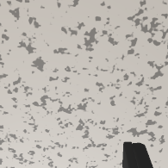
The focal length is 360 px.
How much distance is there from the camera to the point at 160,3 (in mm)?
183

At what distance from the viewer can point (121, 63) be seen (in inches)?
7.94

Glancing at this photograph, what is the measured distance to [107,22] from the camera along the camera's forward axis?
18.8 cm

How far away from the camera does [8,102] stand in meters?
0.214

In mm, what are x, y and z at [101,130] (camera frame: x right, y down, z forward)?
(11, 30, 228)

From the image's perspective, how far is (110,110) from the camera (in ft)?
0.721

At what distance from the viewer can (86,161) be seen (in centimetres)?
24.3

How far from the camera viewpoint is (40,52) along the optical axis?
19.6cm

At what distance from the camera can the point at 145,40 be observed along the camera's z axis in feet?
0.638

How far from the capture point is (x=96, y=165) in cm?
24.5
